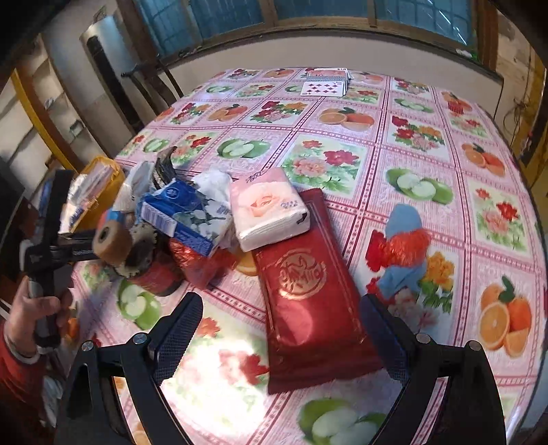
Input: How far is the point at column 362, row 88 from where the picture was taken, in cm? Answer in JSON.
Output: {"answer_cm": 35.0}
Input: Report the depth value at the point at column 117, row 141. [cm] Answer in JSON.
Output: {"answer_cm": 152.9}
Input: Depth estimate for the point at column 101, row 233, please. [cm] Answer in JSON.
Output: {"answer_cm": 12.3}
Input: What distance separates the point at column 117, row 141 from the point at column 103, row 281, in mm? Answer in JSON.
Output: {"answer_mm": 2203}
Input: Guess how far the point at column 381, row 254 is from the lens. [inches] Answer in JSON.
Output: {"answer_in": 6.7}
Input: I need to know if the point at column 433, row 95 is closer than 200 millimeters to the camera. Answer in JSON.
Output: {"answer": false}
